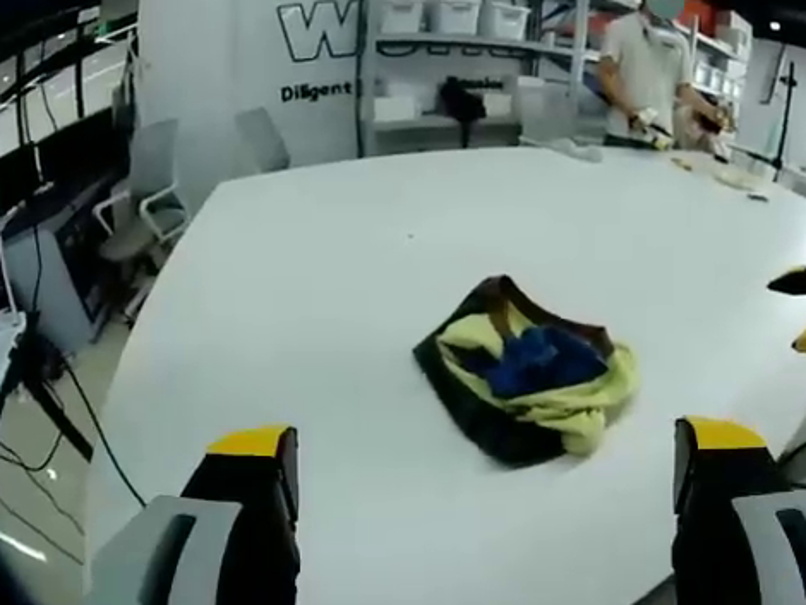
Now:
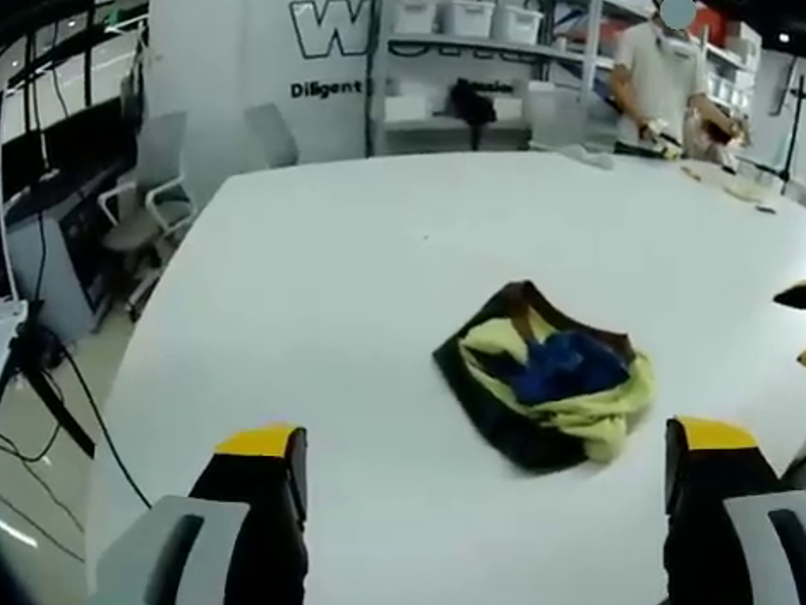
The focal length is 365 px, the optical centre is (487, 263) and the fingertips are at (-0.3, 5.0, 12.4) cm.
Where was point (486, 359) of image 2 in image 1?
[463, 354]
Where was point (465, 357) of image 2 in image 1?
[443, 352]
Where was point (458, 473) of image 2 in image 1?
[440, 470]
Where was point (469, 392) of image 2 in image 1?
[447, 387]
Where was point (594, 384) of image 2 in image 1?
[570, 377]
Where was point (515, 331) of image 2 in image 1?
[492, 326]
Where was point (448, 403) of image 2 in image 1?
[428, 399]
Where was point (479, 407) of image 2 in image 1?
[456, 401]
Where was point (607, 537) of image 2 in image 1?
[586, 532]
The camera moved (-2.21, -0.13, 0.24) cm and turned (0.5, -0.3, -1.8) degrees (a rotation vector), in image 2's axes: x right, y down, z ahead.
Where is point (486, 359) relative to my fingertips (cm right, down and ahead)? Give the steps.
In image 1: (463, 354)
Lens distortion: small
Corrected for the turn = (463, 354) rotated by (-0.5, 0.3, 1.8) degrees = (462, 357)
Disparity in x = 462 - 486 = -24 px
Pixels from centre = 462 - 487 = -25 px
Depth = (focal length · move right - pixels from centre · move ahead) / disparity = (365 · (-2.21) - (-25) · 0.24) / (-24) = (-806.65 - (-6)) / (-24) = -800.65 / (-24) = 33.4 cm
Right of the camera ≈ -0.1 cm
Down from the camera ≈ 9.0 cm
Offset = (right, down, depth) - fingertips = (-0.1, 9.0, 33.4) - (-0.3, 5.0, 12.4) = (0.2, 4.0, 21.0) cm
Would closing now pinch that exact spot? no
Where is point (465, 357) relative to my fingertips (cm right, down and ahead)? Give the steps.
In image 1: (443, 352)
Lens distortion: small
Corrected for the turn = (443, 352) rotated by (-0.5, 0.3, 1.8) degrees = (442, 354)
Disparity in x = 442 - 465 = -23 px
Pixels from centre = 442 - 487 = -45 px
Depth = (focal length · move right - pixels from centre · move ahead) / disparity = (365 · (-2.21) - (-45) · 0.24) / (-23) = (-806.65 - (-10.8)) / (-23) = -795.85 / (-23) = 34.6 cm
Right of the camera ≈ -2.1 cm
Down from the camera ≈ 9.1 cm
Offset = (right, down, depth) - fingertips = (-2.1, 9.1, 34.6) - (-0.3, 5.0, 12.4) = (-1.8, 4.1, 22.2) cm
Would closing now pinch that exact spot? no
